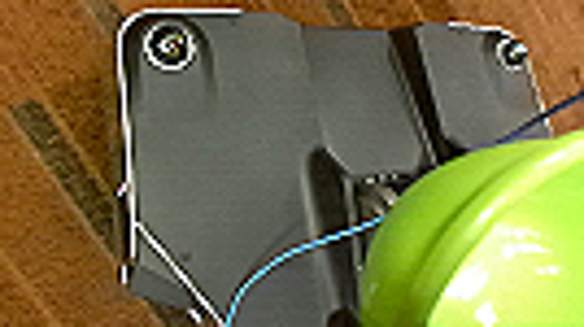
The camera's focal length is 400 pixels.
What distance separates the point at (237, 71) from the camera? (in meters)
About 0.485 meters.
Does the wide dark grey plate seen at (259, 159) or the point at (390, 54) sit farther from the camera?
The point at (390, 54), it's more distant.
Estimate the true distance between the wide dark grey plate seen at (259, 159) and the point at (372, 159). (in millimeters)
Best guess: 170 millimeters.
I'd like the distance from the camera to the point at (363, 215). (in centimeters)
Approximately 45.4 centimeters.
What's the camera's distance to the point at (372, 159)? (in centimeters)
Somewhere near 53.7 centimeters.
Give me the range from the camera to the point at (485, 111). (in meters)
0.614 meters or so.
